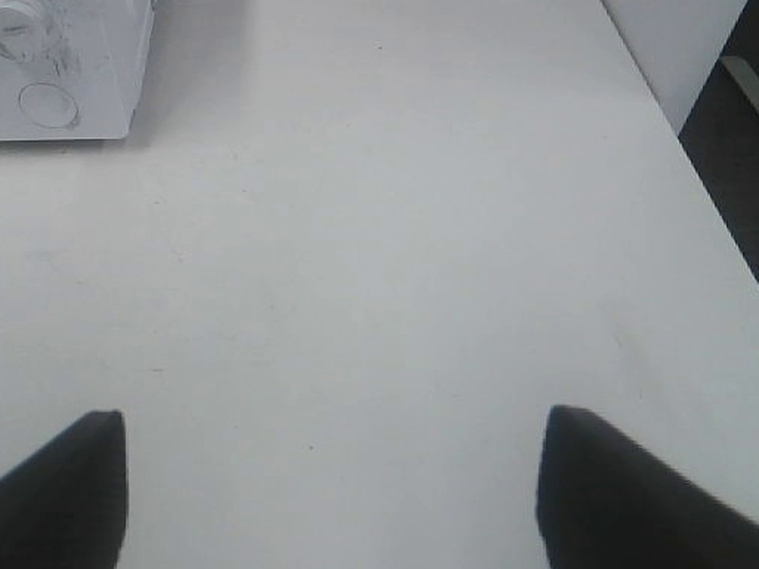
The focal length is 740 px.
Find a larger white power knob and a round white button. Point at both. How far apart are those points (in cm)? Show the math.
Larger white power knob: pixel (17, 24), depth ≈ 41.9 cm
Round white button: pixel (49, 107), depth ≈ 48.5 cm
Offset in the image plane ≈ 3.3 cm
Depth offset = 48.5 - 41.9 = 6.6 cm
Total distance = √(offset in the image plane² + depth offset²) = √(3.3² + 6.6²) = 7.4 cm
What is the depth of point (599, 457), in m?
0.099
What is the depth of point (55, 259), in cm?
46.0
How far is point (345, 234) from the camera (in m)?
0.480
